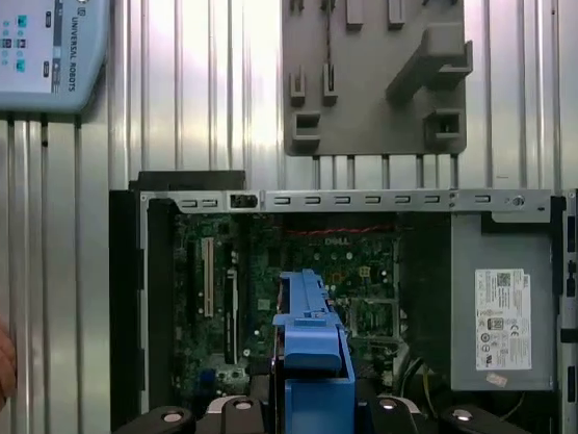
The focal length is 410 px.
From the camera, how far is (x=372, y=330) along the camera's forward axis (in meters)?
0.456

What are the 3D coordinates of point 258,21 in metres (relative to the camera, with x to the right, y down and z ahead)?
(-0.036, -0.229, 0.481)

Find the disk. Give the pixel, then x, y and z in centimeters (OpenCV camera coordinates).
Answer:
(313, 350), at (0.8, 4.2, 12.9)

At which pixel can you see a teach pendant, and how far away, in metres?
[24,27], 0.447 metres

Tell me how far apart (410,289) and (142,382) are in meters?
0.267

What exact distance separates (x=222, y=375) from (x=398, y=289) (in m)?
0.215

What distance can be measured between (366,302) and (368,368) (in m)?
0.074

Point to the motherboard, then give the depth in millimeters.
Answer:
[336,266], 458 millimeters

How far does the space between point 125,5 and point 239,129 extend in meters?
0.201

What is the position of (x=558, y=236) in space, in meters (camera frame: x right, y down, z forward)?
(0.204, 0.015, 0.313)

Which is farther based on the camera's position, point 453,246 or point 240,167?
point 240,167

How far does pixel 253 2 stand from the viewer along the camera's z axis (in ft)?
1.580

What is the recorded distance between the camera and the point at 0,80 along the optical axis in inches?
17.63

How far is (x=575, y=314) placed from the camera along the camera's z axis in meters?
0.308

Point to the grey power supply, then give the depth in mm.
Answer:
[502,318], 318 mm

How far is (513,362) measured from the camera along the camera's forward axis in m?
0.317

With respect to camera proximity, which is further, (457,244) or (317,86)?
(317,86)

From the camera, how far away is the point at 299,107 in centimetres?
47.3

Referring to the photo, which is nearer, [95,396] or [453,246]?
[453,246]

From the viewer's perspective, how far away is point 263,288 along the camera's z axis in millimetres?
458

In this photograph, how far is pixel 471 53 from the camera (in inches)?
17.19
